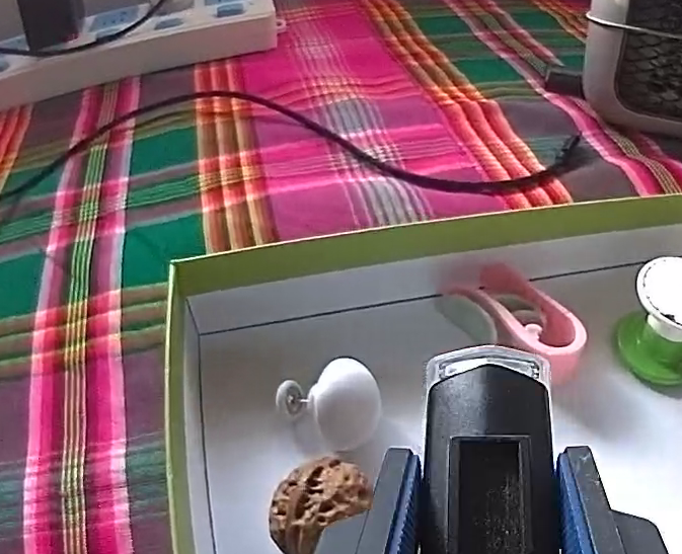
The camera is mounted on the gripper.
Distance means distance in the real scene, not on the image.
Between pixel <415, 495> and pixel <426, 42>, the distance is 351 millimetres.
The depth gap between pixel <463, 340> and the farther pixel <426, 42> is 186 millimetres.
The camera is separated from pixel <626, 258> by 226 millimetres.
